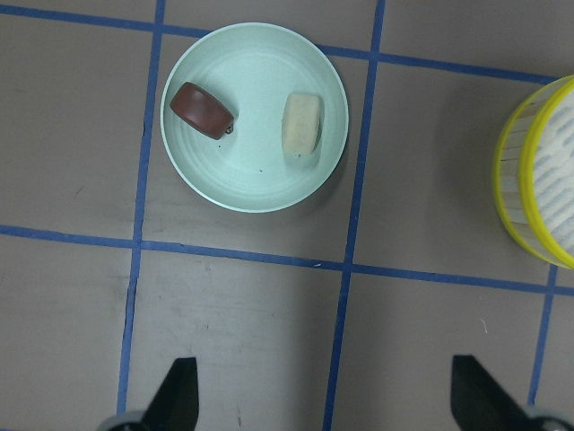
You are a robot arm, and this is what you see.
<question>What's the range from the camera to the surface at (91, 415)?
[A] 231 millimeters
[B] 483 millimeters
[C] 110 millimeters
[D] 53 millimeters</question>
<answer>[B]</answer>
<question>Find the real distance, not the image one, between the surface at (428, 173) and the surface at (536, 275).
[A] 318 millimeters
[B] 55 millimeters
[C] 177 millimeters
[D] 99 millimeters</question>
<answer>[C]</answer>
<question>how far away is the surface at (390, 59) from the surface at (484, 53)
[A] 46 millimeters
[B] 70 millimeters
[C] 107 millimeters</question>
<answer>[C]</answer>
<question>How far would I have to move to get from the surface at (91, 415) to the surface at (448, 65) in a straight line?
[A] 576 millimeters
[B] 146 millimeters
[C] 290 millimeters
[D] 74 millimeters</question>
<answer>[A]</answer>
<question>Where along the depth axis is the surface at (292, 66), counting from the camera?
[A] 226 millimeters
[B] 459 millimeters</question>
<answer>[B]</answer>
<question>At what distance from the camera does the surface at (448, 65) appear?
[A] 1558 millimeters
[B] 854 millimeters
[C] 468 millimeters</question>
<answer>[C]</answer>
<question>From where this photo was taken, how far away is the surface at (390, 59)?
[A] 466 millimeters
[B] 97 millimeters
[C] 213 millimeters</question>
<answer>[A]</answer>
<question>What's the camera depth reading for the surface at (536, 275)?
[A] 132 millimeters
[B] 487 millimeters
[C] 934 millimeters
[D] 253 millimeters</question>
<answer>[B]</answer>
